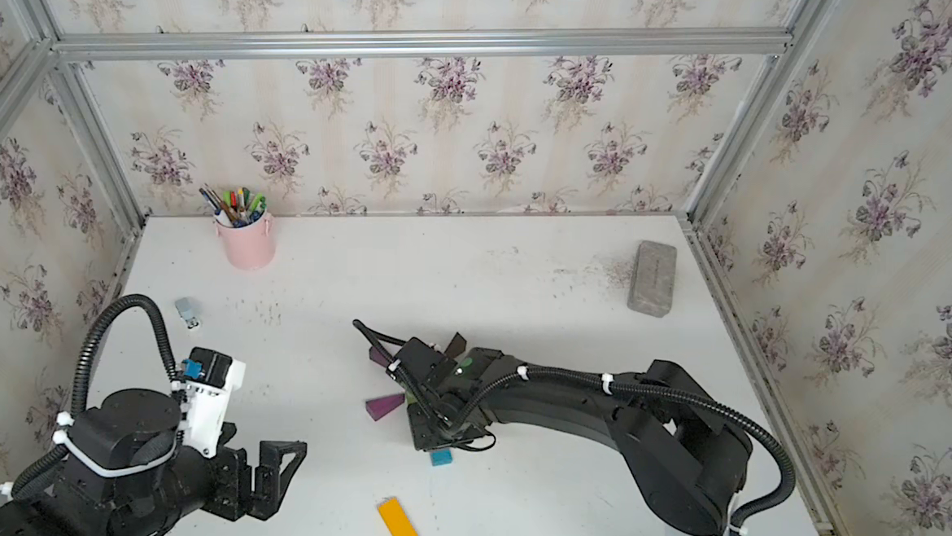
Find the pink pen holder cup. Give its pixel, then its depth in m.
(247, 254), 1.129 m
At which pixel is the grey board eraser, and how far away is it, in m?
(653, 270), 1.104 m
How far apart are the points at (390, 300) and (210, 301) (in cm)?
32.8
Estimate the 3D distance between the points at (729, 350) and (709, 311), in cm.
8.3
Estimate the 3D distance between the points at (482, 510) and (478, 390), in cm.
30.9
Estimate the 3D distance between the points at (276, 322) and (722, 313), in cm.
82.2
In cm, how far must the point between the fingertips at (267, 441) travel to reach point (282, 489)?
7.8
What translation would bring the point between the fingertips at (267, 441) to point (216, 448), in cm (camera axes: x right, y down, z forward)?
-2.2, -2.3, -10.3
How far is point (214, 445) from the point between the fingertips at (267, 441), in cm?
10.8
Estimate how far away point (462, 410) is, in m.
0.662
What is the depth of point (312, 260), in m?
1.154
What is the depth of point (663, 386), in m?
0.514
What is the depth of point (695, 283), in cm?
112.7
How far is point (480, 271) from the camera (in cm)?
113.2
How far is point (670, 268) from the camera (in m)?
1.112
